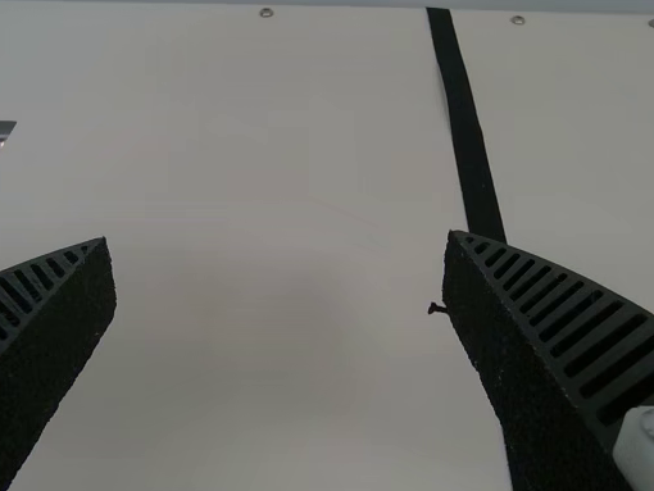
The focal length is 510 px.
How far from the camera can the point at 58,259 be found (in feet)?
0.339

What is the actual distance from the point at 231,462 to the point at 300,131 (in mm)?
252

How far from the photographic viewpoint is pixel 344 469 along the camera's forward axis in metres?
0.250

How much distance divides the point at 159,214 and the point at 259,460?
0.180m

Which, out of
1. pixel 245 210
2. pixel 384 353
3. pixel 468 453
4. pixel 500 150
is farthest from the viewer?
pixel 500 150

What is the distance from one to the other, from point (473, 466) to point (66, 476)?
204 mm

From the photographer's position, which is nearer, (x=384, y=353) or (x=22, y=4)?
(x=384, y=353)

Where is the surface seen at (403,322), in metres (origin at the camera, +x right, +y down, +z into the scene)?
(0.045, 0.046, 0.302)

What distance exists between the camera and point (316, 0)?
55.8 centimetres

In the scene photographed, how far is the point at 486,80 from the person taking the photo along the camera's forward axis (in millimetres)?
446

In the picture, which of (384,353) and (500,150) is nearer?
(384,353)

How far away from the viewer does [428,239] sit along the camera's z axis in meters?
0.340

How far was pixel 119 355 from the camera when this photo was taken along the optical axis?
0.282 m

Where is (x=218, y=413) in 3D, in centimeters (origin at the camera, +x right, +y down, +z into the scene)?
(-5.8, 8.9, 26.4)

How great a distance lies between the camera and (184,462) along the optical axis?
24.9 cm

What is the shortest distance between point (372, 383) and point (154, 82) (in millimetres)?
324

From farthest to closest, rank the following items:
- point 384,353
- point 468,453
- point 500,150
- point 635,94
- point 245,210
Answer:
point 635,94
point 500,150
point 245,210
point 384,353
point 468,453

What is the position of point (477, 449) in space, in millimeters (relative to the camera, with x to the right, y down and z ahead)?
(77, 105, 259)

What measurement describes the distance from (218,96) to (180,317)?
212mm

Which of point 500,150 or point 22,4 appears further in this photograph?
point 22,4

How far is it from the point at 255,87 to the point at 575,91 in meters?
0.276

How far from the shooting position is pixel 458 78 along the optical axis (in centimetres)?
44.6

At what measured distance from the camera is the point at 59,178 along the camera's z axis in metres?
0.365
